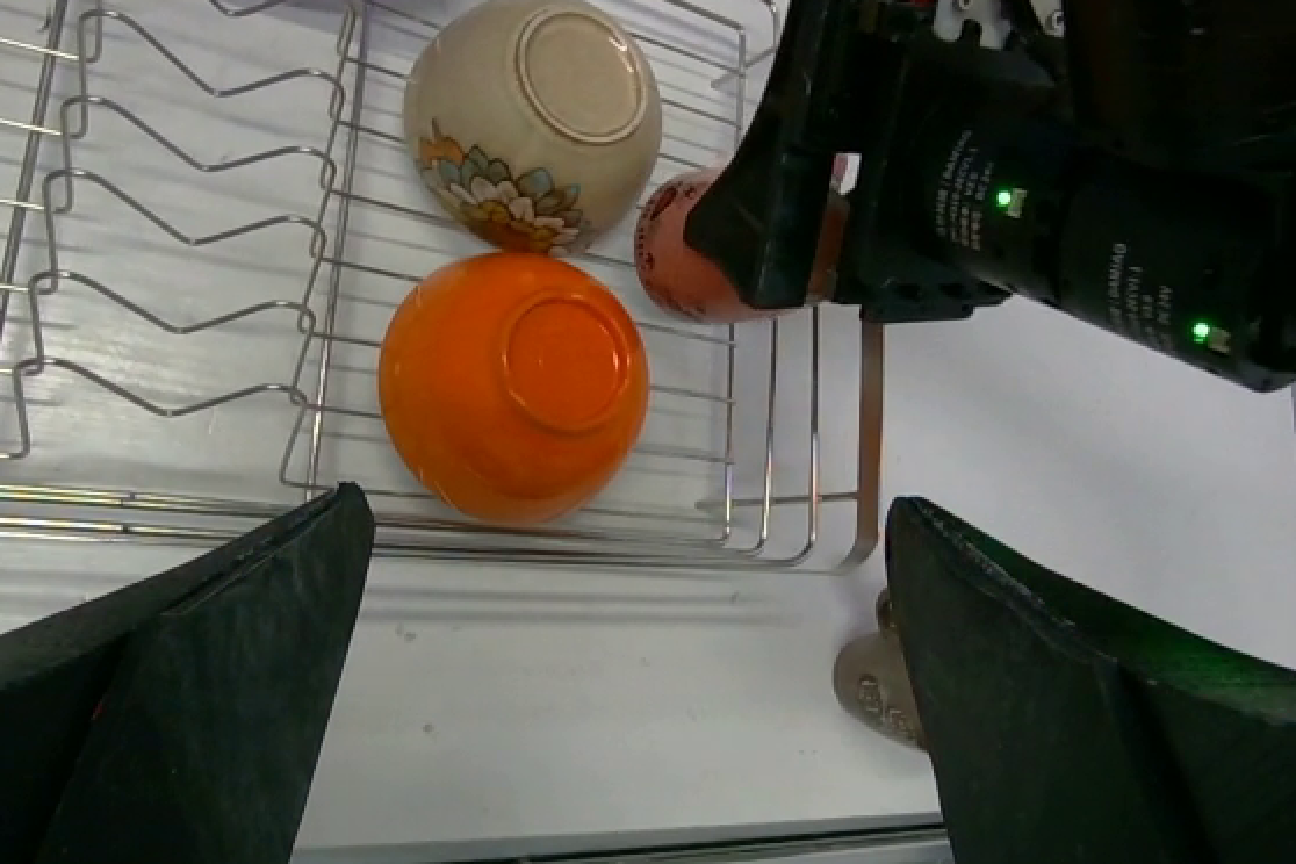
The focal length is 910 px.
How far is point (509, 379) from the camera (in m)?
0.34
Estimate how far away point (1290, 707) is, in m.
0.07
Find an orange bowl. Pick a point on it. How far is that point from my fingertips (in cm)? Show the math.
Where the fingertips would meet: pixel (624, 511), depth ≈ 14.9 cm
Orange bowl: pixel (512, 361), depth ≈ 33.8 cm
Forward = object depth − fingertip depth = 33.8 − 14.9 = 18.9 cm
Right of the fingertips ≈ -4.9 cm
Down from the fingertips ≈ -3.3 cm
Straight-line distance = √(forward² + right² + down²) = √(18.9² + (-4.9)² + (-3.3)²) = 19.8 cm
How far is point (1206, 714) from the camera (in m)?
0.06
